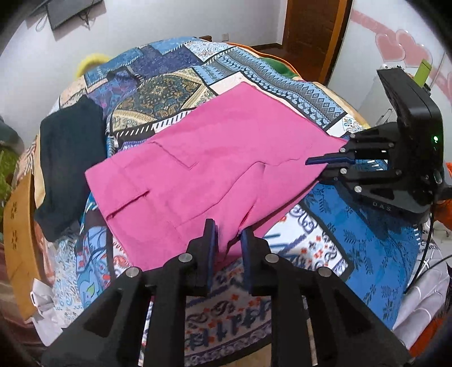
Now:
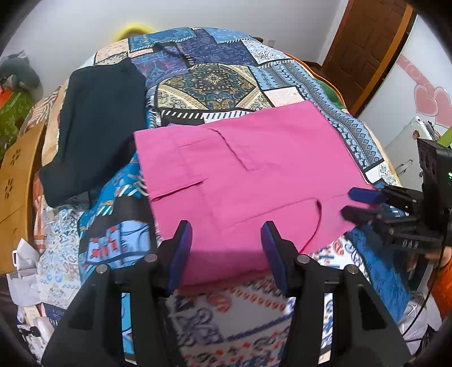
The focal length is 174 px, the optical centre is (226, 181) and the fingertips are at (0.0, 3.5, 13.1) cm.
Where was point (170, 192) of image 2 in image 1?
[120, 207]
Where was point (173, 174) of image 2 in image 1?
[121, 192]
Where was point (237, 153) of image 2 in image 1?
[176, 155]
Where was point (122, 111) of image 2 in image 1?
[86, 144]
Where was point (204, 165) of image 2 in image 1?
[147, 176]
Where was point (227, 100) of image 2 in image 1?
[173, 106]
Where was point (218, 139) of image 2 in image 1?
[156, 149]
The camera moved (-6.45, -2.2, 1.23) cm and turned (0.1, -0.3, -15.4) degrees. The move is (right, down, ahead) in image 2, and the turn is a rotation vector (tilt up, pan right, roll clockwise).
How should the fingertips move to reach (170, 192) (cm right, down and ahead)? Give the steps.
Same point in image 1: (120, 207)
Lens distortion: too large to triangulate
Depth ≈ 14.4 cm
Right of the camera ≈ -4.8 cm
Down from the camera ≈ 0.9 cm
Offset = (right, down, depth) − fingertips = (-4.8, 0.9, 14.4) − (0.0, 3.5, 13.1) = (-4.8, -2.6, 1.3) cm
Between the fingers? no
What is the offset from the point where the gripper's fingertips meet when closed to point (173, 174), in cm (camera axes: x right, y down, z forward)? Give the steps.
Same point in image 1: (121, 192)
Lens distortion: too large to triangulate
Depth ≈ 15.7 cm
Right of the camera ≈ -5.0 cm
Down from the camera ≈ -0.6 cm
Offset = (right, down, depth) − fingertips = (-5.0, -0.6, 15.7) − (0.0, 3.5, 13.1) = (-5.0, -4.1, 2.6) cm
Between the fingers? no
